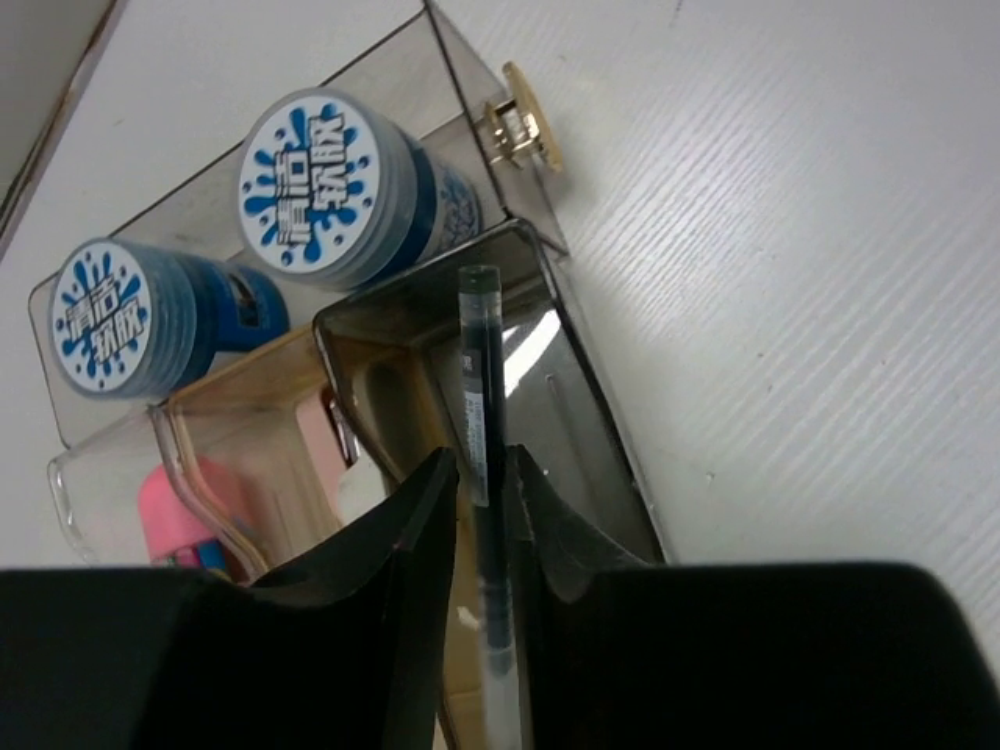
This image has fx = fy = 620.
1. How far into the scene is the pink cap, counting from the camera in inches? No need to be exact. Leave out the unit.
10
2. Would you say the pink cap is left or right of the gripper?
left
